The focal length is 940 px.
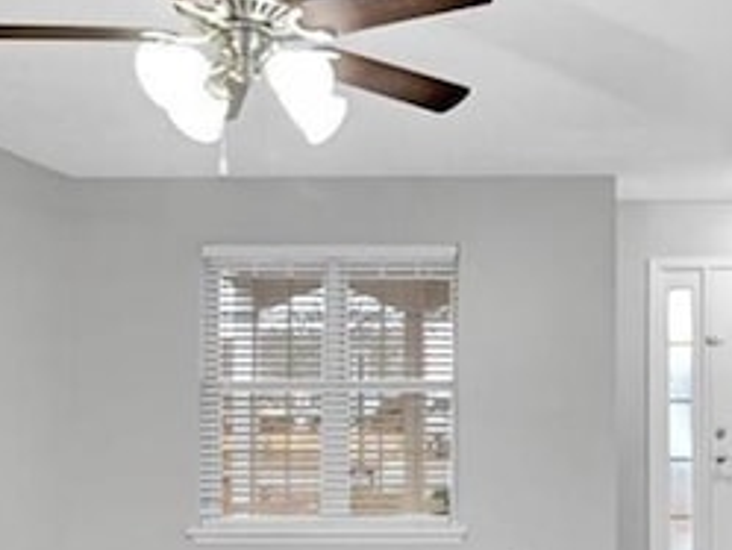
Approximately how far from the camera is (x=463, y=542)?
460 centimetres

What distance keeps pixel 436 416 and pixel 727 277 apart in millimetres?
1896

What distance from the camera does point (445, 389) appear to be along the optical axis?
188 inches

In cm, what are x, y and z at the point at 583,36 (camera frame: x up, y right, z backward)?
(74, 69, -299)

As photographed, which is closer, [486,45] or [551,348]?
[486,45]

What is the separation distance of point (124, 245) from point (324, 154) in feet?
4.06

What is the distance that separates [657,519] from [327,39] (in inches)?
147

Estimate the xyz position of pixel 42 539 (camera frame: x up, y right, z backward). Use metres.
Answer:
(-1.30, -1.53, -4.84)

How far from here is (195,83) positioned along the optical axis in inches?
88.7

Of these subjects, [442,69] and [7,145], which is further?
[7,145]

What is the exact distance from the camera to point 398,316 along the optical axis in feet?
16.0

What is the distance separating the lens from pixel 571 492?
4.53 meters

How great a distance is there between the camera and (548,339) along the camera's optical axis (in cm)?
466

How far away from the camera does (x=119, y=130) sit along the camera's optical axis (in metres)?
4.37

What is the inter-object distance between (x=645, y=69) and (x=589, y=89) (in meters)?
0.28

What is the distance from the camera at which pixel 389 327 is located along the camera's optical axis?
16.0ft

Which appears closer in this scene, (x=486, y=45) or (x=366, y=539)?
(x=486, y=45)

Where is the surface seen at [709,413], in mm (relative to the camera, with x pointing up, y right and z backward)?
(-776, 1952, -5076)

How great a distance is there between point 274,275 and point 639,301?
2022mm

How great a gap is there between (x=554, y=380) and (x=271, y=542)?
164cm

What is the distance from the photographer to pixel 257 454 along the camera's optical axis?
495cm
